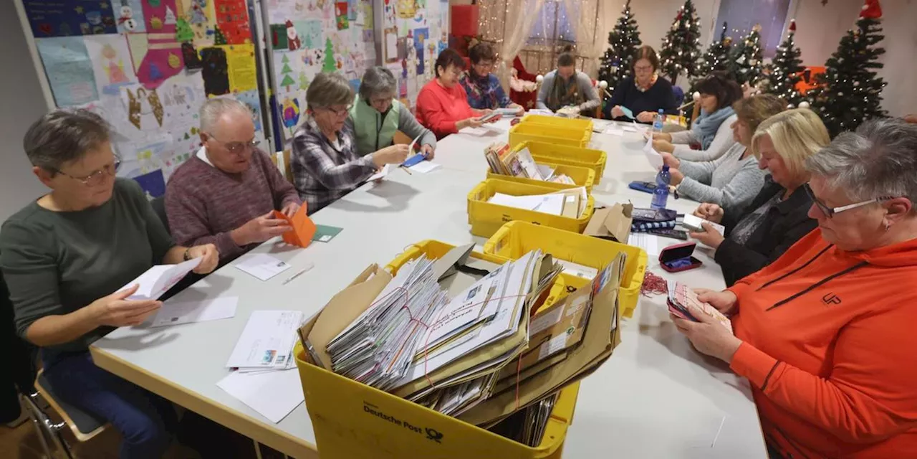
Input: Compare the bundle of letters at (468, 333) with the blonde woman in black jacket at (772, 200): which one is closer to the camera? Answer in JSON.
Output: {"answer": "bundle of letters"}
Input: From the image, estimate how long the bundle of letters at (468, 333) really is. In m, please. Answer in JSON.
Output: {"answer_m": 0.49}
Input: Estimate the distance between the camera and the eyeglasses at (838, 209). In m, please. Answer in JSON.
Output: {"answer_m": 1.11}
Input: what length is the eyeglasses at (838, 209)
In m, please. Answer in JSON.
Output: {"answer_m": 0.16}
